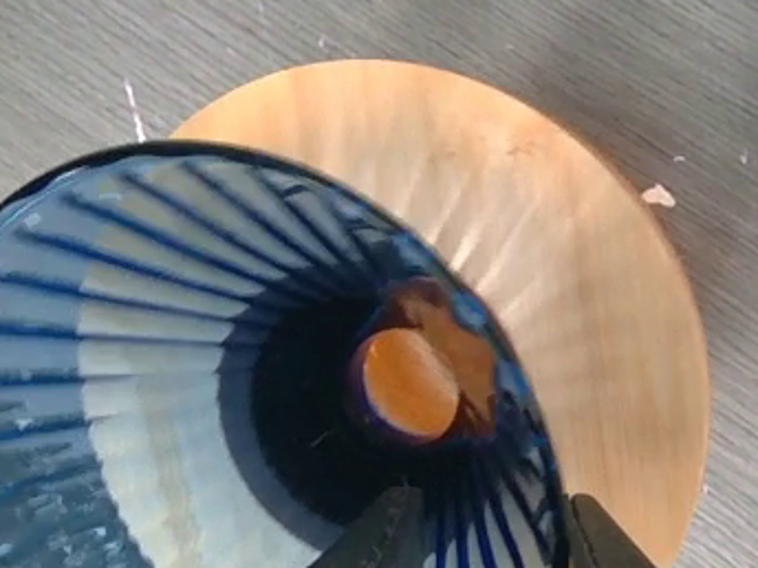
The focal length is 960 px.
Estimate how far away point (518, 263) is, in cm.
15.6
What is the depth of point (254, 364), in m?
0.166
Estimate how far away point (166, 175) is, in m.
0.120
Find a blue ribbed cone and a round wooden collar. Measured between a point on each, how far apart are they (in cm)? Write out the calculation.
Blue ribbed cone: pixel (131, 364), depth ~ 15.1 cm
Round wooden collar: pixel (571, 278), depth ~ 15.5 cm
Gap in the image plane ~ 7.1 cm
Depth gap = 15.5 - 15.1 = 0.4 cm
Total distance = sqrt(gap in the image plane**2 + depth gap**2) = sqrt(7.1**2 + 0.4**2) = 7.1 cm
